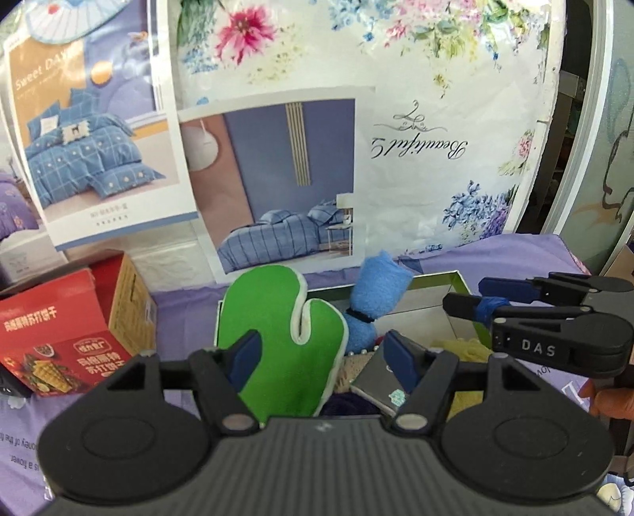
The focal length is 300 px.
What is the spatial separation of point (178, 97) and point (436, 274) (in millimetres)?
326

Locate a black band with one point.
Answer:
(360, 316)

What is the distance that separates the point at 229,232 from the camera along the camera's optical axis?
33.5 cm

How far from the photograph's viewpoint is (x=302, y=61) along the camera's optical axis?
22.3 cm

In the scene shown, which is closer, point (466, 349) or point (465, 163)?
point (466, 349)

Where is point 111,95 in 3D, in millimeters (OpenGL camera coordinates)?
(-197, 154, -183)

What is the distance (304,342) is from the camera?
0.231 m

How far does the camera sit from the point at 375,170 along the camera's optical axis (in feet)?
1.063

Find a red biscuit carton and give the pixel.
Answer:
(67, 330)

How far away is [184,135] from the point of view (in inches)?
9.14

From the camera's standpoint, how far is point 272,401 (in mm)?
211

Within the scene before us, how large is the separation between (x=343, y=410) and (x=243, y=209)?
228 millimetres

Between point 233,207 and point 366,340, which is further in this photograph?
point 233,207

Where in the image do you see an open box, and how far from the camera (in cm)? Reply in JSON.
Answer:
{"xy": [436, 278], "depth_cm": 32.3}

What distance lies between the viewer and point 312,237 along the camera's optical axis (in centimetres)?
36.1

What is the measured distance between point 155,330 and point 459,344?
36.0 cm

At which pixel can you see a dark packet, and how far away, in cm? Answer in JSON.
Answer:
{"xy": [377, 381], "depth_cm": 21.9}

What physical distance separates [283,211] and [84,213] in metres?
0.231

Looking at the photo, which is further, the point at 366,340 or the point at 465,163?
the point at 465,163

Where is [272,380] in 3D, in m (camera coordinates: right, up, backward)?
(-0.043, -0.092, -0.217)

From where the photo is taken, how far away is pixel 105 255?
0.950ft
